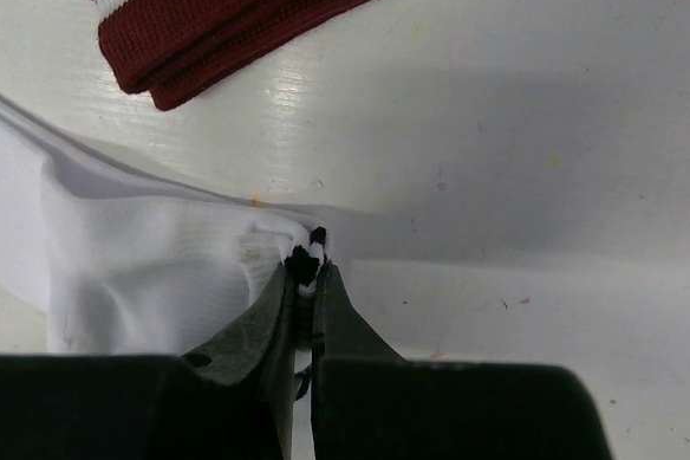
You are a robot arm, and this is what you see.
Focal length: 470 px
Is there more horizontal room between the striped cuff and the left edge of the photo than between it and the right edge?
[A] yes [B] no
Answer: B
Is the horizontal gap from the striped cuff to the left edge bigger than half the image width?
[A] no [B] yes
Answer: A
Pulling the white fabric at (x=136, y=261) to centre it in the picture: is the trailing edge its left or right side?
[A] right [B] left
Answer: B
